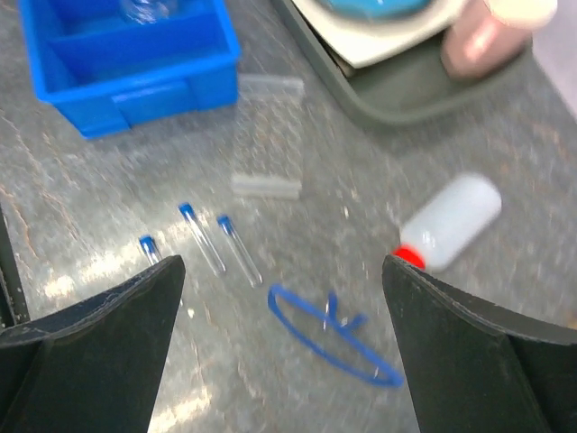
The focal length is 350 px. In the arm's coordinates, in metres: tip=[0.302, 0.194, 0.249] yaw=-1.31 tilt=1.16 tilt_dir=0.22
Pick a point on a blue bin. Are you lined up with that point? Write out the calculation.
Blue bin: pixel (113, 72)
Where the gripper would land, going straight down: (265, 301)
Offset right in the image: about -0.187 m
Offset up in the image: about 0.270 m
Image right, in the arm's axes = (cos(yaw), sin(yaw)) = (cos(-1.31), sin(-1.31)) = (0.258, -0.966)
Image up, in the arm's axes = (-sin(yaw), cos(yaw)) = (0.966, 0.258)
Move = offset right * image right + offset up * image up = -0.187 * (0.258, -0.966) + 0.270 * (0.966, 0.258) = (0.213, 0.250) m
Target = tip + move = (0.302, 0.194) + (0.213, 0.250) = (0.515, 0.444) m
Distance to move = sqrt(0.213^2 + 0.250^2) = 0.328 m
Lined up (within 0.02 m)? 0.328 >= 0.02, so no
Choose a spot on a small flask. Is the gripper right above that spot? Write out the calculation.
Small flask: pixel (460, 212)
Where the gripper would land, going straight down: (265, 301)
Offset right in the image: about 0.200 m
Offset up in the image: about 0.085 m
Image right, in the arm's axes = (cos(yaw), sin(yaw)) = (cos(-1.31), sin(-1.31)) = (0.258, -0.966)
Image up, in the arm's axes = (-sin(yaw), cos(yaw)) = (0.966, 0.258)
Move = offset right * image right + offset up * image up = 0.200 * (0.258, -0.966) + 0.085 * (0.966, 0.258) = (0.134, -0.171) m
Target = tip + move = (0.302, 0.194) + (0.134, -0.171) = (0.436, 0.023) m
Distance to move = sqrt(0.134^2 + (-0.171)^2) = 0.217 m
Lined up (within 0.02 m)? 0.217 >= 0.02, so no
